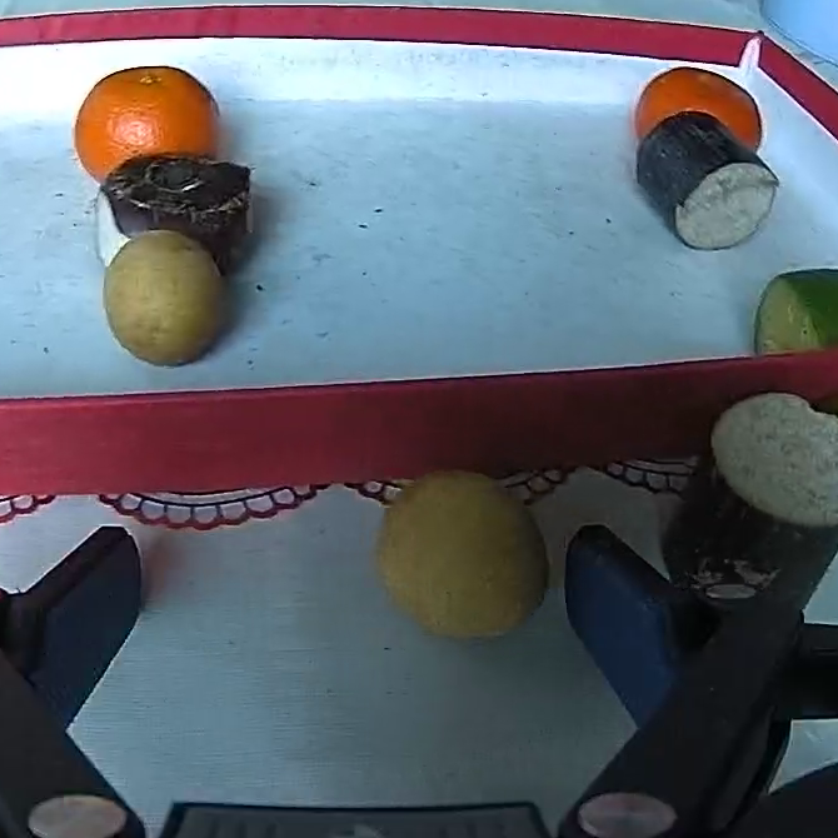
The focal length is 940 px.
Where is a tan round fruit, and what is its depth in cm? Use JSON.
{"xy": [458, 545], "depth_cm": 14.9}
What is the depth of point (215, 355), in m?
0.21
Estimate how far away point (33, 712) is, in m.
0.07
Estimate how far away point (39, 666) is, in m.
0.10
